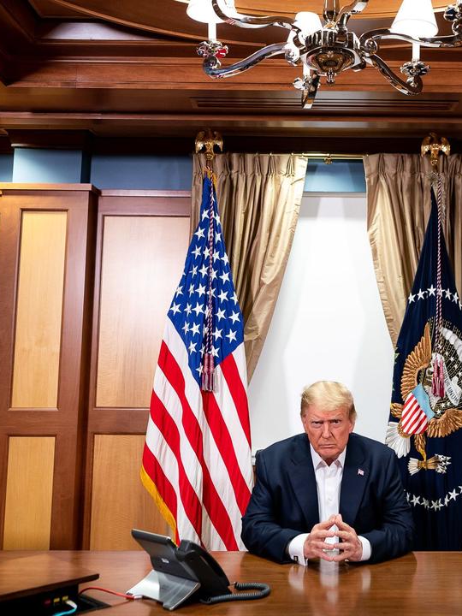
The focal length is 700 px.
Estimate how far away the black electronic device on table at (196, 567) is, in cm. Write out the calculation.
Endpoints: (132, 529), (269, 594)
Real size ≈ 39.5 cm
Size in the image = √((269 - 132)² + (594 - 529)²) = 152 px
Distance from the camera = focal length · real size / size in the image = 700 · 39.5 / 152 = 181.9 cm
